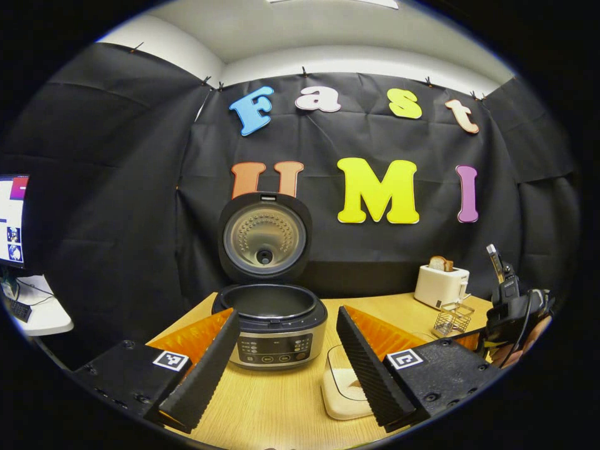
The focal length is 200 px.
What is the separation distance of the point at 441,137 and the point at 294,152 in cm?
69.8

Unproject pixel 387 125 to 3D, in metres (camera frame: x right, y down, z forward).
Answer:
(0.388, -0.491, 0.704)

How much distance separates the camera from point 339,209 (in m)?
0.731

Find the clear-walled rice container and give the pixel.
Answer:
(340, 390)

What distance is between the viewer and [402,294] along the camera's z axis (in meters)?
0.705

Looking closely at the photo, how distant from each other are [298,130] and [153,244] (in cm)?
83.8

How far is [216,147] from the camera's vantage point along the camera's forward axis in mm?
815

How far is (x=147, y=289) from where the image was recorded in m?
0.594

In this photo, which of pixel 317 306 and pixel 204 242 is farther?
pixel 204 242

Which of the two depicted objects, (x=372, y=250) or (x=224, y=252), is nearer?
(x=224, y=252)

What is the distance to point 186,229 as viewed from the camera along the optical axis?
76.9 centimetres

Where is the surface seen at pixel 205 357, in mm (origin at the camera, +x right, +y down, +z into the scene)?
(-46, 75, 69)

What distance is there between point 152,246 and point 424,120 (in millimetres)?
1360

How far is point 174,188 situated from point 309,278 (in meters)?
0.737

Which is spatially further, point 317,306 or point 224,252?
point 224,252

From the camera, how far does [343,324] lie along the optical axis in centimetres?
12.4

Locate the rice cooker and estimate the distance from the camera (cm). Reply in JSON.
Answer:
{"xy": [277, 331], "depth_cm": 23.9}

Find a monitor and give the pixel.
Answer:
(7,219)

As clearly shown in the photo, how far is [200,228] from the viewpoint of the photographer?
0.768 meters

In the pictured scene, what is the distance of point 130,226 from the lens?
56.4cm
